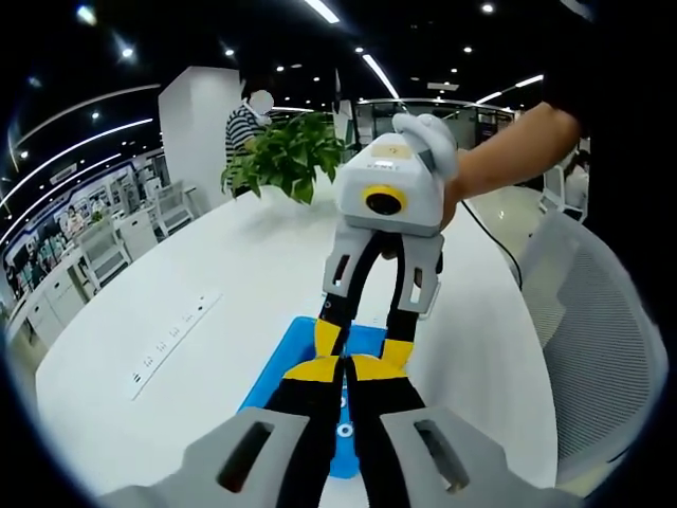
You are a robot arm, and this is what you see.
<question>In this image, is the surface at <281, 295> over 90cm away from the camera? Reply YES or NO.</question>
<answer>NO</answer>
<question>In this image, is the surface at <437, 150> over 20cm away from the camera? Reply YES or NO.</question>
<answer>NO</answer>
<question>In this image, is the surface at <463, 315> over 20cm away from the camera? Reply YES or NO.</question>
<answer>YES</answer>
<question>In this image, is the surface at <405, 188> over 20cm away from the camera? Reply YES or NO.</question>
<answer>NO</answer>
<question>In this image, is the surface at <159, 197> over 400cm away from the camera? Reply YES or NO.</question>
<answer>NO</answer>
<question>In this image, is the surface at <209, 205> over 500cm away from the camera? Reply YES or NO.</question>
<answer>NO</answer>
